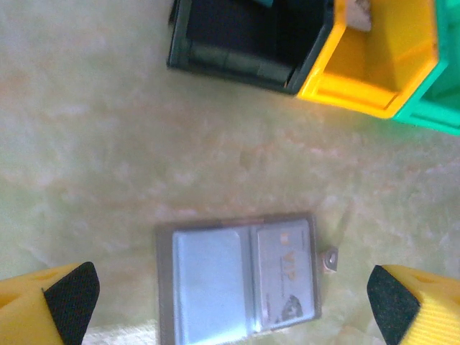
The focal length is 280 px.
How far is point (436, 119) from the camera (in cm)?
32.1
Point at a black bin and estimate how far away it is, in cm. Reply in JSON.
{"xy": [243, 41], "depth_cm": 27.4}
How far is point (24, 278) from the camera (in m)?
0.077
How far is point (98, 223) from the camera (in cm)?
21.9
